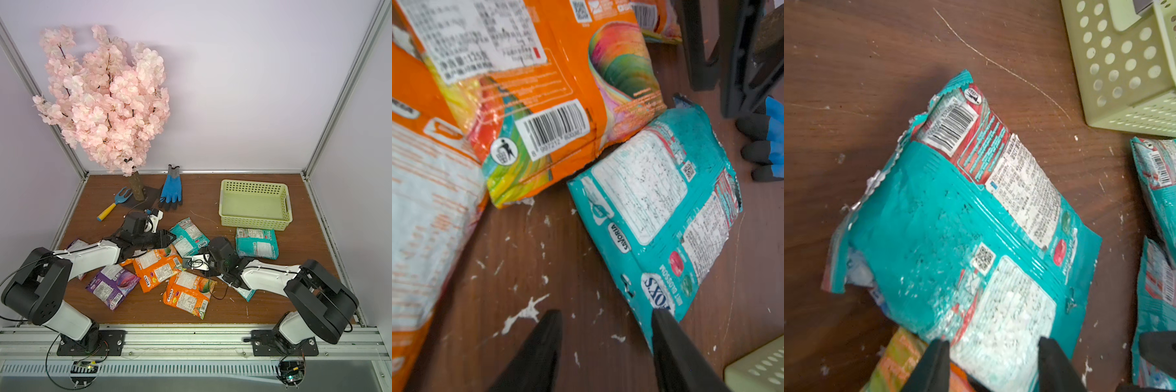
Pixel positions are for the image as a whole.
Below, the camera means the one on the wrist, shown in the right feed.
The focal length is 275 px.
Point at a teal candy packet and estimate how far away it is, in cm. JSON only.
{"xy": [962, 227], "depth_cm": 13.6}
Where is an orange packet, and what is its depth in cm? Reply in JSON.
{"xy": [894, 371], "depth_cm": 11.1}
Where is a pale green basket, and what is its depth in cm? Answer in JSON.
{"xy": [1150, 48], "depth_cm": 21.3}
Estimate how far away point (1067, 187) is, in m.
0.24
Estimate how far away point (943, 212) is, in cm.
13.0
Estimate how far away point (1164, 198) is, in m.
0.29
